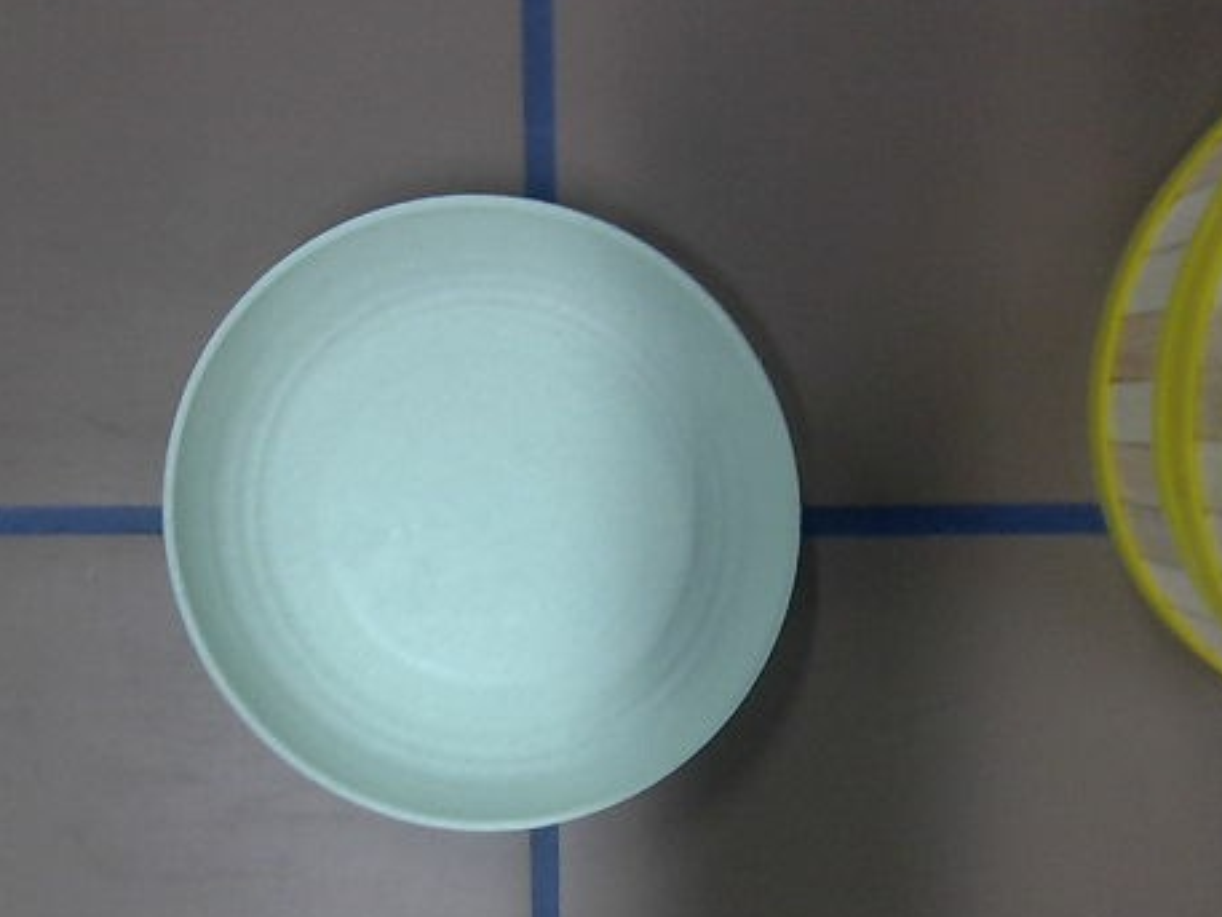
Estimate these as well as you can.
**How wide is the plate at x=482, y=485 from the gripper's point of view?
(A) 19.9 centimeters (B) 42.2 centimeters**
A

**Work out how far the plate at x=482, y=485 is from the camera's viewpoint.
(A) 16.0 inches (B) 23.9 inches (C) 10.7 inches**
A

